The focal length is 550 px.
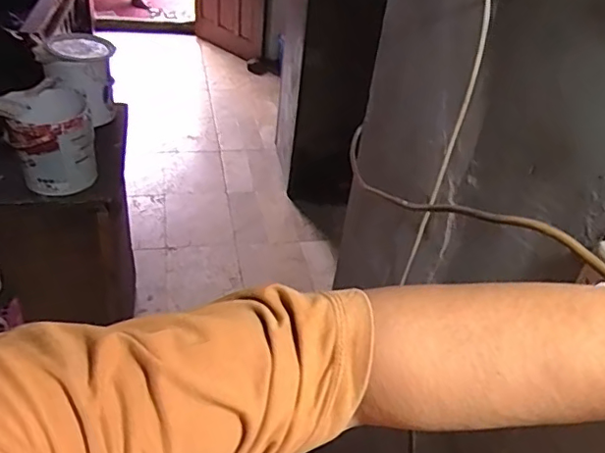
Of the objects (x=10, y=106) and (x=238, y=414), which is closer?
(x=238, y=414)

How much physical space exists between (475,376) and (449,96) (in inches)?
23.80

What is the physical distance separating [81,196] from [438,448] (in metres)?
1.09

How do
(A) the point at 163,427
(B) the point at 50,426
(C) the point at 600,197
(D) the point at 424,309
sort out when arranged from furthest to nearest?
(C) the point at 600,197
(D) the point at 424,309
(A) the point at 163,427
(B) the point at 50,426

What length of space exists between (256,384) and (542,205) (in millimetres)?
424

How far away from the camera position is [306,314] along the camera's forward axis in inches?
12.37

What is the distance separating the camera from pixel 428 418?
0.31 m

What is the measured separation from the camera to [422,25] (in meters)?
0.87

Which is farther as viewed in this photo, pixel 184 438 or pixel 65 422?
pixel 184 438

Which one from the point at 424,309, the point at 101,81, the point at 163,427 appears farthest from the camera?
the point at 101,81

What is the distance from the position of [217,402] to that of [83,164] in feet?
4.31

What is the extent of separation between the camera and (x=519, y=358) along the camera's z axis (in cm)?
27.7

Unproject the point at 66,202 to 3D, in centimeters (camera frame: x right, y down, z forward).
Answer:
(-63.9, -6.5, 147.5)

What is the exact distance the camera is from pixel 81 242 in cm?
153.8

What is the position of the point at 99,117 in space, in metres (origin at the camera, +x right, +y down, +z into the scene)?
(-0.688, -0.371, 1.853)

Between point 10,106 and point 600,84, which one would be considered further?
point 10,106

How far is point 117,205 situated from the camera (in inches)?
58.93

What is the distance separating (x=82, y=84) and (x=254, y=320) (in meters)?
1.70

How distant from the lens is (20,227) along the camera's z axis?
59.18 inches

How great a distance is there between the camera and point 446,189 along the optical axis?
2.611ft

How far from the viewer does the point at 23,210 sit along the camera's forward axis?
1.47 meters

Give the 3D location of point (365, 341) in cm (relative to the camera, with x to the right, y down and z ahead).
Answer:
(3.5, 6.4, 30.8)
